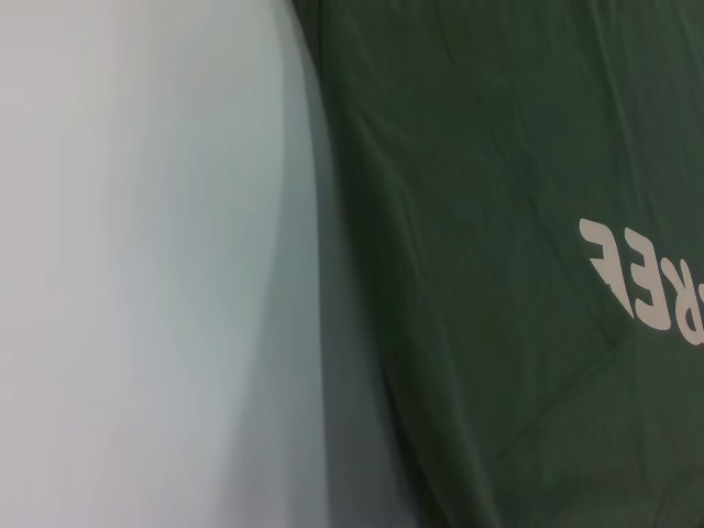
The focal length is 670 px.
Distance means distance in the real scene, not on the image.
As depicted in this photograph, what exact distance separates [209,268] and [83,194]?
39 millimetres

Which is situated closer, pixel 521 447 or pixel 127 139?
pixel 127 139

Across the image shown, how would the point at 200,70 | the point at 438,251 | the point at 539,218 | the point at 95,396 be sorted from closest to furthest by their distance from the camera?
the point at 95,396 → the point at 200,70 → the point at 438,251 → the point at 539,218

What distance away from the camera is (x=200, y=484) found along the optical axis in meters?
0.17

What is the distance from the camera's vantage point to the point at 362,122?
242 millimetres

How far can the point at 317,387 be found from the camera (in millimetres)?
202

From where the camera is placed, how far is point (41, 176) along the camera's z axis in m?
0.17

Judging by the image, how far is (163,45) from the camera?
0.20 meters

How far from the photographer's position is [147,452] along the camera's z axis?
165 millimetres

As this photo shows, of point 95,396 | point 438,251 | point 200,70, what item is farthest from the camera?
point 438,251

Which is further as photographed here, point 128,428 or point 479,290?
point 479,290

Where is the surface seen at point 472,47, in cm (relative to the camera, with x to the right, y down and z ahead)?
(5.8, -10.0, 30.7)

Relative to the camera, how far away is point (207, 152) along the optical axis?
201 mm

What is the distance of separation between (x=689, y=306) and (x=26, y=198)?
340 millimetres

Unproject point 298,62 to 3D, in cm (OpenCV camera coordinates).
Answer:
(-1.6, -7.2, 23.6)

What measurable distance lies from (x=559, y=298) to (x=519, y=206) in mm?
44

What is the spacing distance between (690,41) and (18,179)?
488 mm

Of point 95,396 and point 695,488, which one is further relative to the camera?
point 695,488

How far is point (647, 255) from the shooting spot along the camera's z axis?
1.176ft

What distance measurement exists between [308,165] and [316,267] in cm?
3.6

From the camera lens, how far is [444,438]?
21.7 cm

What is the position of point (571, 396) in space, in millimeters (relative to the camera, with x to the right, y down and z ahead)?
(93, 53, 277)

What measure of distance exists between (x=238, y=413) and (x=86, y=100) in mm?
94
